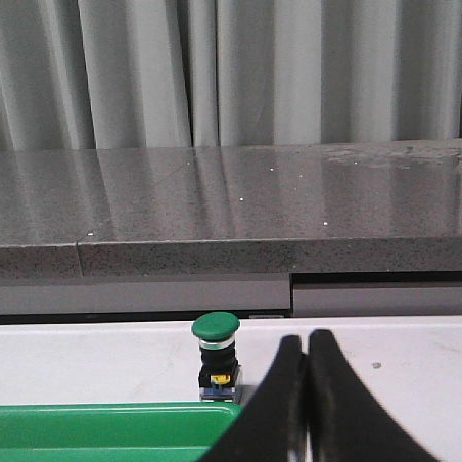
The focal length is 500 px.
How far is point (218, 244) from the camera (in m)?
0.54
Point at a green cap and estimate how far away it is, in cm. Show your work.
Pixel: (215, 326)
Edge pixels: (192, 326), (238, 326)
Size in the image = 238 − 192 = 46 px
True size ≈ 3.8 cm
Distance = focal length × true size / size in the image = 500 × 3.8 / 46 = 41.3 cm
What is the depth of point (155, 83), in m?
1.11
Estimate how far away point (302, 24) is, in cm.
107.2
